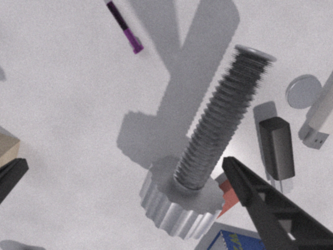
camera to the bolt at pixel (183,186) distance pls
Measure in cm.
approximately 11.4cm
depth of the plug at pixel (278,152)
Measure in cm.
approximately 13.0cm
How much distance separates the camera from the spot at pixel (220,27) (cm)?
approximately 11.1cm
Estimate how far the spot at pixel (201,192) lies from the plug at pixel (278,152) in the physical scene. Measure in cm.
approximately 5.4cm
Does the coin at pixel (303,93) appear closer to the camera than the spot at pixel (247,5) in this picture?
no
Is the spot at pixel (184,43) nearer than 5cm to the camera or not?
no
